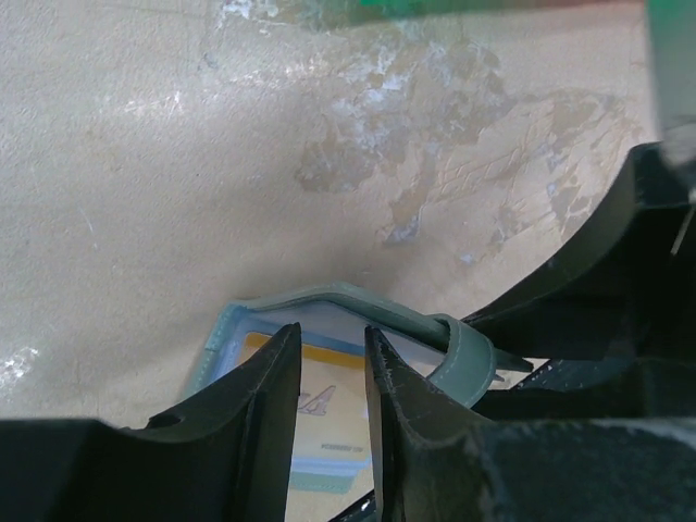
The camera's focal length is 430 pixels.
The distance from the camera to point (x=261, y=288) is 19 cm.
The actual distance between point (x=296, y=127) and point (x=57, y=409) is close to 14 cm.
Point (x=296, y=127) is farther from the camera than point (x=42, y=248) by 3 cm.
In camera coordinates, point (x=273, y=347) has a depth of 12 cm.
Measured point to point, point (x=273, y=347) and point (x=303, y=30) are 13 cm apart.
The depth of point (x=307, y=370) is 19 cm.
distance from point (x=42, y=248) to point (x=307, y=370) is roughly 11 cm
